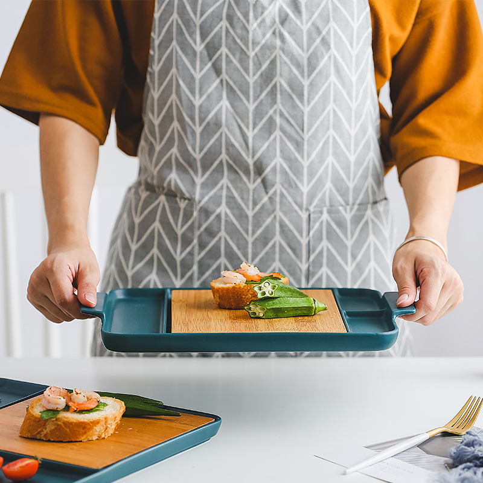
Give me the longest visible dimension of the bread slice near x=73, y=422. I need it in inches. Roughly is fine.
4 inches
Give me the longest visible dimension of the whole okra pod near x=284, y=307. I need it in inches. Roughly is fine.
4 inches
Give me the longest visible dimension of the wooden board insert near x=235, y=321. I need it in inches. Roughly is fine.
7 inches
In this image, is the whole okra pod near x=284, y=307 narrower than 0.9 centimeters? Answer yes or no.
no
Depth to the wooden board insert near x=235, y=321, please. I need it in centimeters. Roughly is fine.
101 centimeters
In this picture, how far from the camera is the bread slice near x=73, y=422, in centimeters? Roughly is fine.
82 centimeters
